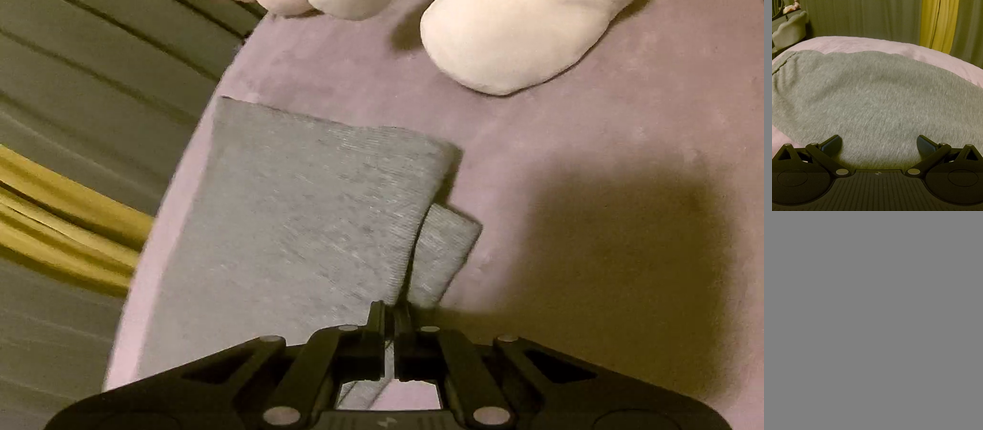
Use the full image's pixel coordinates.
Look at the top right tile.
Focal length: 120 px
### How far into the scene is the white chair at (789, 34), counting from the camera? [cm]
86.0 cm.

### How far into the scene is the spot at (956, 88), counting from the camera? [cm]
19.1 cm.

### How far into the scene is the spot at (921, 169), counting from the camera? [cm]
6.2 cm.

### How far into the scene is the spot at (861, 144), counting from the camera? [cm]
14.6 cm.

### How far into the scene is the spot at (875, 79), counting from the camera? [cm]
22.0 cm.

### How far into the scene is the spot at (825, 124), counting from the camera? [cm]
16.6 cm.

